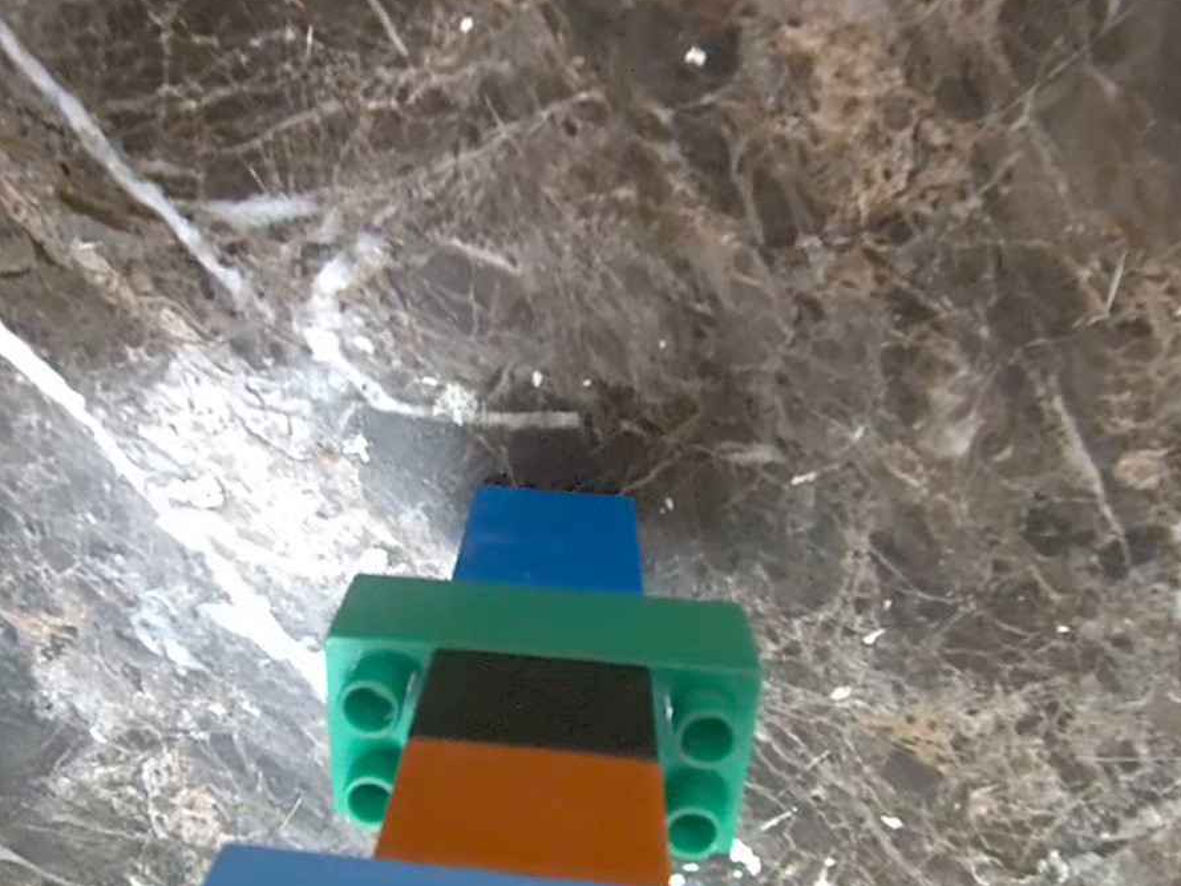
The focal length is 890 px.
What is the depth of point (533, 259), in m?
0.165
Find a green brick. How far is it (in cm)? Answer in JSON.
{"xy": [407, 617], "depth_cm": 13.4}
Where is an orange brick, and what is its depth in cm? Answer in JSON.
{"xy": [522, 810], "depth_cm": 10.2}
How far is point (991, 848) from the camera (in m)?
0.205
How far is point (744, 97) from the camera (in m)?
0.153
